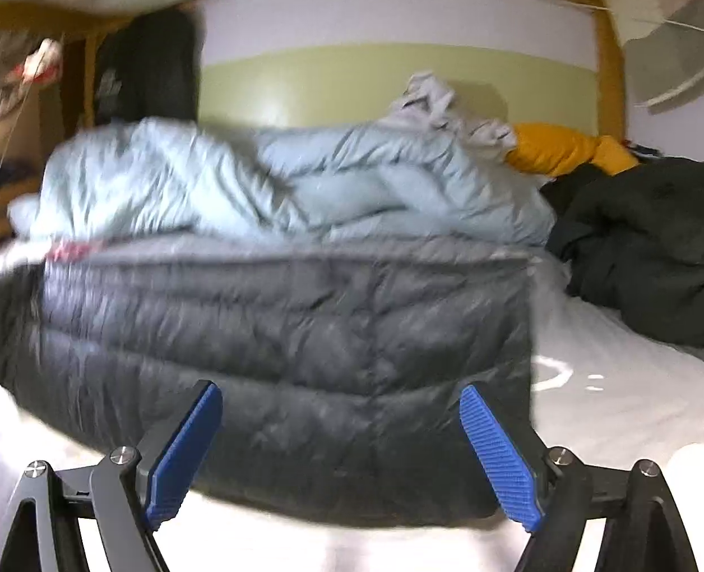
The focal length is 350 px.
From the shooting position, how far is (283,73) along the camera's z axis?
3.232 ft

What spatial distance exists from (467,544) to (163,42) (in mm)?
1467

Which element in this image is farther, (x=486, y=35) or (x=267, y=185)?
(x=486, y=35)

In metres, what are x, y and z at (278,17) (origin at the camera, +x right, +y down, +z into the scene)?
(-0.239, -0.914, 0.894)

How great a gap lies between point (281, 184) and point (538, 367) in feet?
2.20

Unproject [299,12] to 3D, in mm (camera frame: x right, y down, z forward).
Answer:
(-167, -917, 883)

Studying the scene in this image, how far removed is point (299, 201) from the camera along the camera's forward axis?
751 millimetres

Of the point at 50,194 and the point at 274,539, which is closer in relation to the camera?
the point at 274,539

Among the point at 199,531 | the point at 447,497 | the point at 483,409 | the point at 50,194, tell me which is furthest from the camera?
the point at 50,194

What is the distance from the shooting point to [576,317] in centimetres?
43.7

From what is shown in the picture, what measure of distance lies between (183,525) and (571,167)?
1.09m

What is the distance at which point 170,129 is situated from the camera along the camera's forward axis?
784 mm

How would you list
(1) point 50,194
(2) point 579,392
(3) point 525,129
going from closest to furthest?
1. (2) point 579,392
2. (1) point 50,194
3. (3) point 525,129

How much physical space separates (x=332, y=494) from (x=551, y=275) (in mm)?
588

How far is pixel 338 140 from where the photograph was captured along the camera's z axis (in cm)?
74.4

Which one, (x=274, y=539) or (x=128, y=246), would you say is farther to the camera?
(x=128, y=246)

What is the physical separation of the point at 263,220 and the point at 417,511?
65.2 centimetres

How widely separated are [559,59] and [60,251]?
64.78 inches

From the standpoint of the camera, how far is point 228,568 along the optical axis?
15.8cm

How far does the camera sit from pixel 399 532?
0.629 ft

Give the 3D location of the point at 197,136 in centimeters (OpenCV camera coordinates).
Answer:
(-40.3, -39.4, 78.2)

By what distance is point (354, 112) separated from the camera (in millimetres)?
1020

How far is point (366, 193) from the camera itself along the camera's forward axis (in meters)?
0.76
